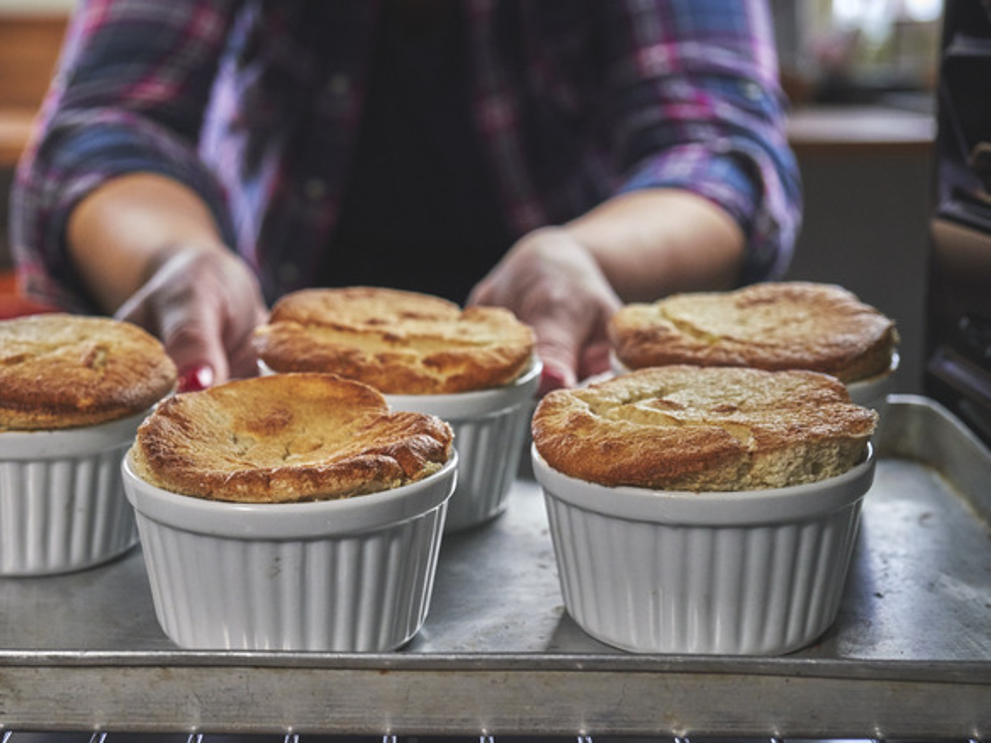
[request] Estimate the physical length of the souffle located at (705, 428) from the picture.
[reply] 9.7 centimetres.
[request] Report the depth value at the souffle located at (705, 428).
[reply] 54.7 centimetres.
